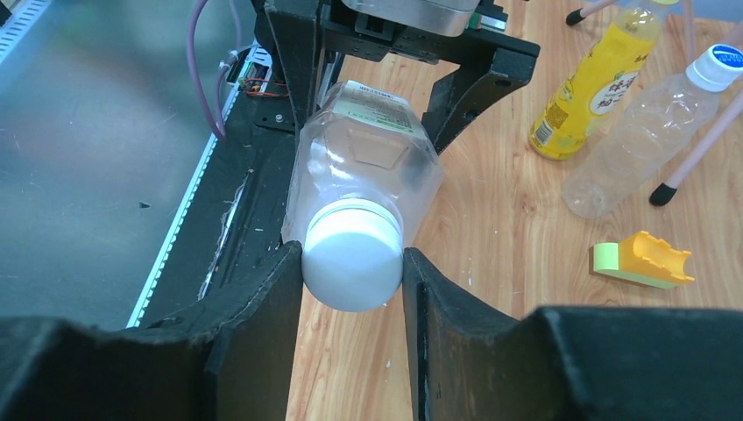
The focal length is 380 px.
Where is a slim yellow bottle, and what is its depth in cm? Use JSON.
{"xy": [591, 91], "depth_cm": 38.6}
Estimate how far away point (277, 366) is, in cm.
11.1
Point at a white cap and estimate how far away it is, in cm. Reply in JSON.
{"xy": [351, 256], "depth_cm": 13.7}
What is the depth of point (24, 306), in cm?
39.0
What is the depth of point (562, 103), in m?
0.421
